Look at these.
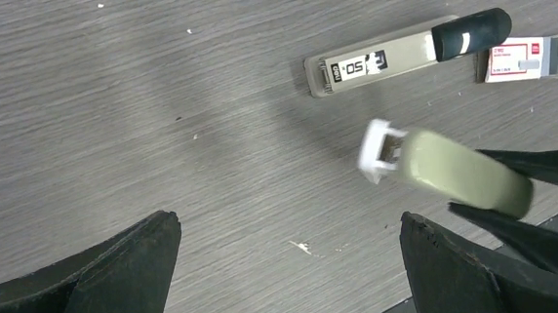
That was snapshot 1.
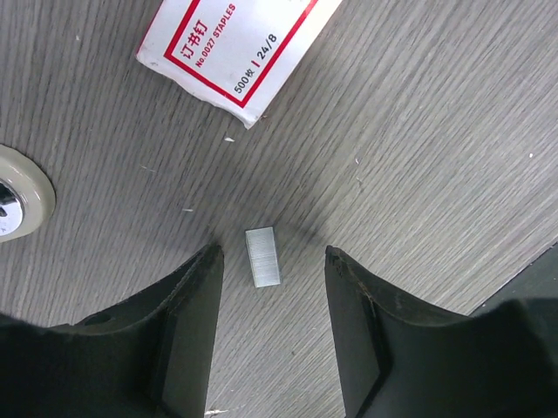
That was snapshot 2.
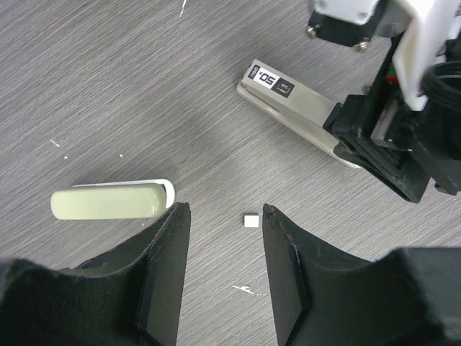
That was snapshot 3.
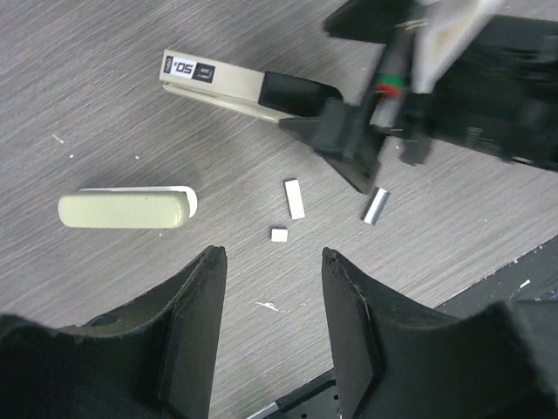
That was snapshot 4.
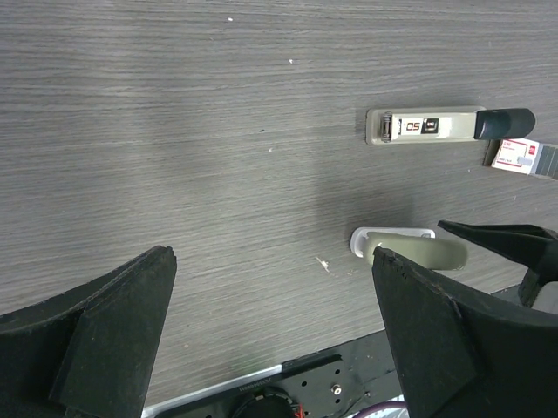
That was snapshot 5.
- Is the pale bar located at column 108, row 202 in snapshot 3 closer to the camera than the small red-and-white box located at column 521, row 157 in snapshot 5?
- yep
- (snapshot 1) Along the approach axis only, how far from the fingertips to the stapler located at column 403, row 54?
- 15.5 centimetres
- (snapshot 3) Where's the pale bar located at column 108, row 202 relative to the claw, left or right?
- left
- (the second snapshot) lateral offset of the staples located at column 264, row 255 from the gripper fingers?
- left by 0.4 centimetres
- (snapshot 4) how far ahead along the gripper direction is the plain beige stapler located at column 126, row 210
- 9.0 centimetres
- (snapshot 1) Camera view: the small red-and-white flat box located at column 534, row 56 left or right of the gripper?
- right
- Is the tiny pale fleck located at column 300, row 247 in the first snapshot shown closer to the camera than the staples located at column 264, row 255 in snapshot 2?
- nope
